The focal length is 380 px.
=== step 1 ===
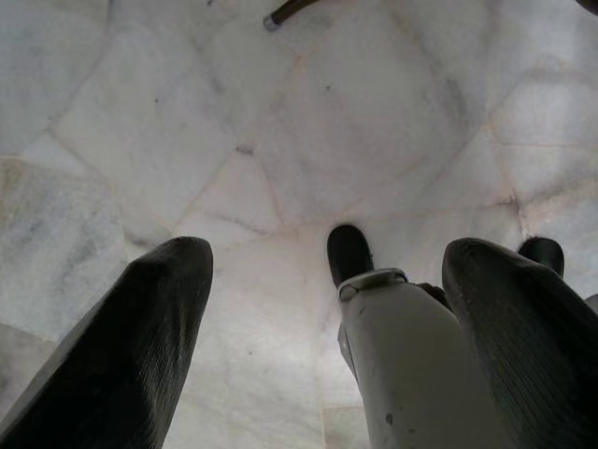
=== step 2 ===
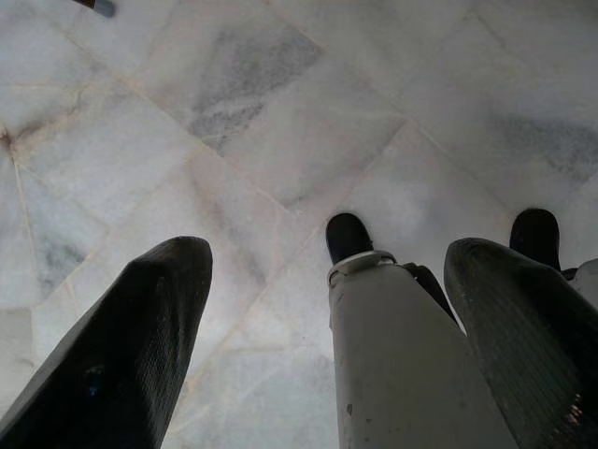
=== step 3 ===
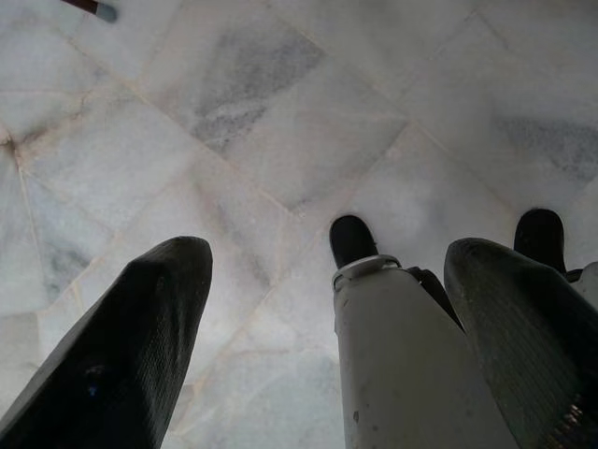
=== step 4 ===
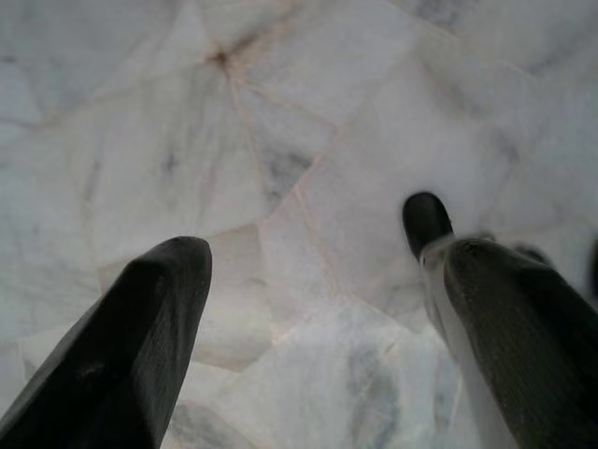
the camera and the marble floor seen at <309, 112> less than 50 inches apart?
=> yes
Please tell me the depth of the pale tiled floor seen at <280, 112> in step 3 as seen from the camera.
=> 26.0 inches
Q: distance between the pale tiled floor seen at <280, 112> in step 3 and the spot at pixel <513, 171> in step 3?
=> 16.0 inches
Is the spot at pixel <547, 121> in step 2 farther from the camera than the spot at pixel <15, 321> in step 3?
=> no
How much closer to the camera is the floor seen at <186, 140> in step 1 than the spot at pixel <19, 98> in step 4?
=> 7.1 inches
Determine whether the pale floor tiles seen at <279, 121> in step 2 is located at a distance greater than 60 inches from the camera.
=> no
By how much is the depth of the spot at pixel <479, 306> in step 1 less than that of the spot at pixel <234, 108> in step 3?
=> 23.0 inches
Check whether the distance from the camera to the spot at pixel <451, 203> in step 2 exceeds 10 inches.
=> yes
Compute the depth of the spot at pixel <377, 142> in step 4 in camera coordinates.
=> 26.1 inches
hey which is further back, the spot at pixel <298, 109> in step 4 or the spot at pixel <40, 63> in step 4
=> the spot at pixel <40, 63> in step 4
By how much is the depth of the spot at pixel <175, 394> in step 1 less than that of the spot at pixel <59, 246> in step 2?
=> 24.9 inches
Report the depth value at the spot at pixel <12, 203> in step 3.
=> 28.2 inches
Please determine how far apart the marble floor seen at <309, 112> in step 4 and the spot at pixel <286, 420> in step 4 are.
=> 22.4 inches
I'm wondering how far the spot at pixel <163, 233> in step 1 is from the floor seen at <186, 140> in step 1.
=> 6.9 inches
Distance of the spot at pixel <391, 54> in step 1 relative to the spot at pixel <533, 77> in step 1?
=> 9.4 inches
